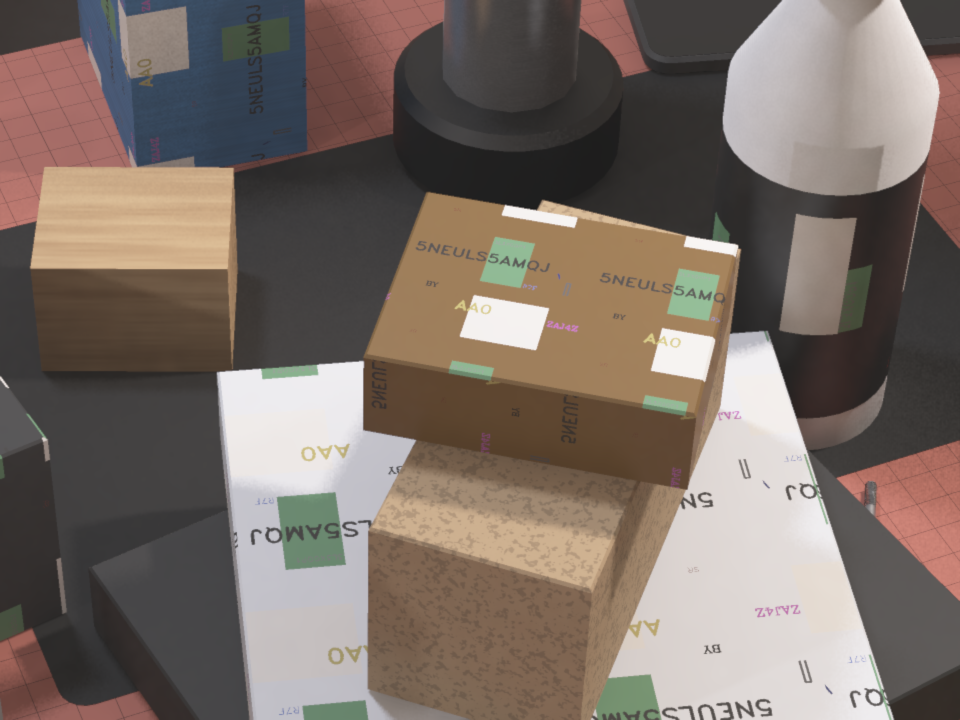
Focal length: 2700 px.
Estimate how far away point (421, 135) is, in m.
0.975
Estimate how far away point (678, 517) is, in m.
0.797
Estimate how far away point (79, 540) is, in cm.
86.0
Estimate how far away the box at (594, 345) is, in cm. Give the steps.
Physical span ~ 9.0 cm
Edge pixels: (383, 307), (716, 368)
Span in pixels = sqrt((716 - 383)**2 + (368 - 307)**2) = 339 px
Depth = focal length * physical span / span in pixels = 2700 * 9.0 / 339 = 71.7 cm
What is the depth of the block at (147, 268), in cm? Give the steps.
Physical span ~ 6.9 cm
Edge pixels: (30, 268), (236, 268)
Span in pixels = 236 - 30 = 206 px
Depth = focal length * physical span / span in pixels = 2700 * 6.9 / 206 = 90.4 cm
